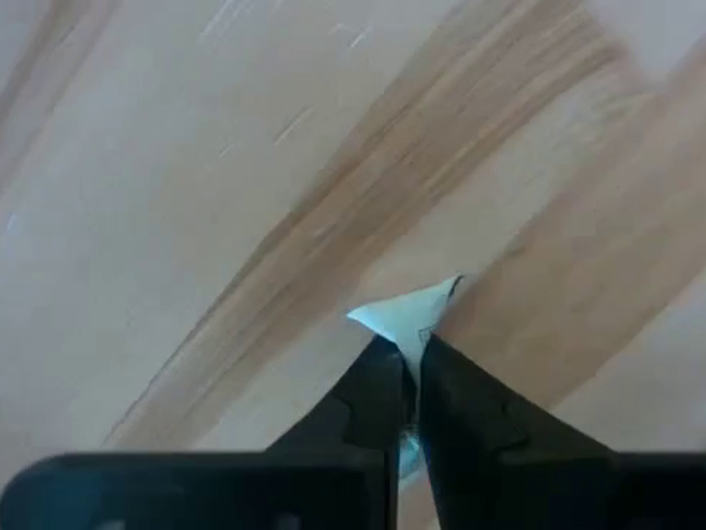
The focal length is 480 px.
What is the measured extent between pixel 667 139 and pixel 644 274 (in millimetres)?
32

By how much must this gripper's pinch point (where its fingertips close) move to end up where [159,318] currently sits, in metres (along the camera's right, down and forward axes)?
(-0.057, -0.008, 0.001)

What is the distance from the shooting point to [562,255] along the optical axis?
111 mm

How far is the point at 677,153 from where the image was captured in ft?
0.34

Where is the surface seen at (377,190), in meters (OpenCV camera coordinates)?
(0.005, -0.016, 0.104)

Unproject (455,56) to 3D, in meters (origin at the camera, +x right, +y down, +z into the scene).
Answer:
(0.021, -0.042, 0.096)

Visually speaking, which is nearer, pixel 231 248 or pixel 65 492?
pixel 65 492

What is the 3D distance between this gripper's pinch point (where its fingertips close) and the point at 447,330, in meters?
0.01

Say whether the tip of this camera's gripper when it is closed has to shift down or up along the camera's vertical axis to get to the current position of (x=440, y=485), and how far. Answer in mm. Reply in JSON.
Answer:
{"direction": "down", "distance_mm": 17}

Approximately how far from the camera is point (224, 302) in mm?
109

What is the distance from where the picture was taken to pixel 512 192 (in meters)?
0.11

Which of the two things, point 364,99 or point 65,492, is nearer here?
point 65,492

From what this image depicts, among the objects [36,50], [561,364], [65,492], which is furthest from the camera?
[561,364]

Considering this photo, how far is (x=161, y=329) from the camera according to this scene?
0.11m

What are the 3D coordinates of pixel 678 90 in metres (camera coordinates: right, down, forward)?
(0.071, -0.038, 0.101)

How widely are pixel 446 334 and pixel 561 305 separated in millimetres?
29

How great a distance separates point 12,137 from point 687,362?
0.548 feet

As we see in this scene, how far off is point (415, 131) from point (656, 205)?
0.06 metres

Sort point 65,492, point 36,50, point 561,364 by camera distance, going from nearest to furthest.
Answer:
point 65,492 < point 36,50 < point 561,364

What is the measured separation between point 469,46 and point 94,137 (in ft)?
0.26

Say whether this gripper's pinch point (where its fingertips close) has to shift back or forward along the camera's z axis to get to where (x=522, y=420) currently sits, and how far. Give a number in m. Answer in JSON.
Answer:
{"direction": "back", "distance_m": 0.044}

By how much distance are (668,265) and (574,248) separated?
0.03m

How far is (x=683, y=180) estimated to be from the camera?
107 mm

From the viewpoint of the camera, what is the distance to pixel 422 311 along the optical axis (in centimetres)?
10.9

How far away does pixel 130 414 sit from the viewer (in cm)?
11.7

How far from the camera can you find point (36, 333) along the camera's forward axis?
0.357ft
